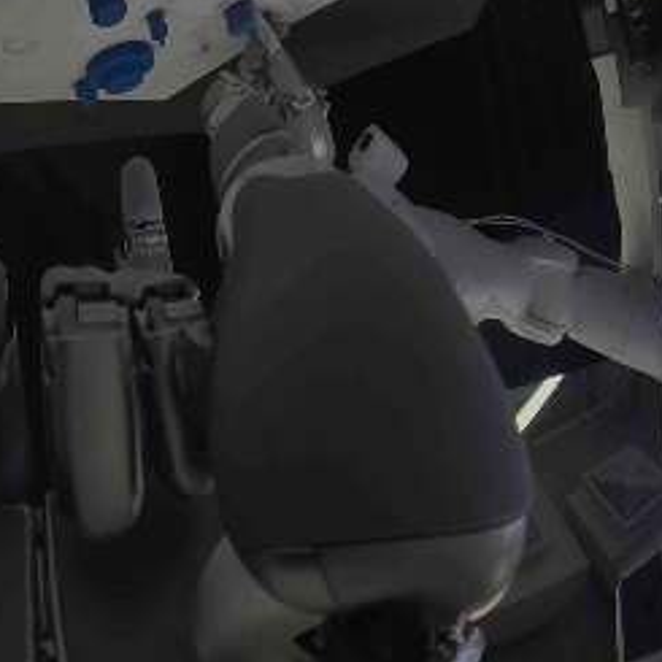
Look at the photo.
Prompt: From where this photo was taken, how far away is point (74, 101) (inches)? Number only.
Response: 10.4

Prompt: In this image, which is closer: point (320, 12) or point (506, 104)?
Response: point (320, 12)

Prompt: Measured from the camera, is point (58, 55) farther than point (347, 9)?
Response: no

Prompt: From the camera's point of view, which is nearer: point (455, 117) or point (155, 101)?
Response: point (155, 101)

